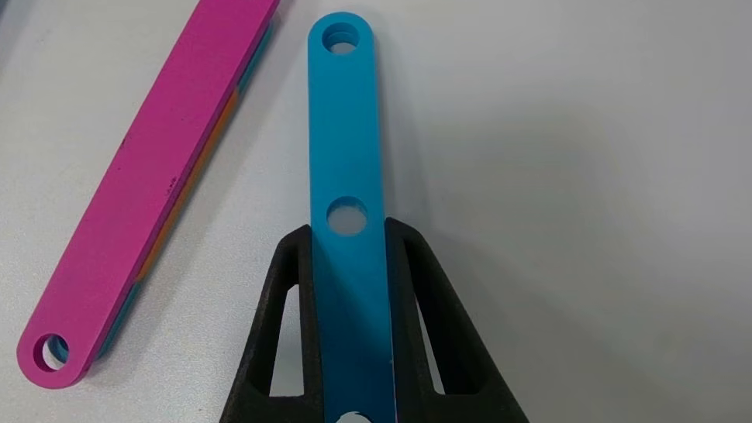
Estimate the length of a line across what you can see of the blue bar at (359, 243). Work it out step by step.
True span ≈ 1.7 cm
Edges: (313, 246), (385, 242)
Span in pixels = sqrt((385 - 313)^2 + (246 - 242)^2) = 72 px
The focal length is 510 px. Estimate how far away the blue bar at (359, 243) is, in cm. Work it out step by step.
Depth = focal length * true span / span in pixels = 510 * 1.7 / 72 = 12.0 cm
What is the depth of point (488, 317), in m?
0.13
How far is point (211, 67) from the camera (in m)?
0.14
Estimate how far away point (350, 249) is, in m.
0.12
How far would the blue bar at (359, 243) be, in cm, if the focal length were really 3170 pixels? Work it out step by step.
Depth = focal length * true span / span in pixels = 3170 * 1.7 / 72 = 74.8 cm
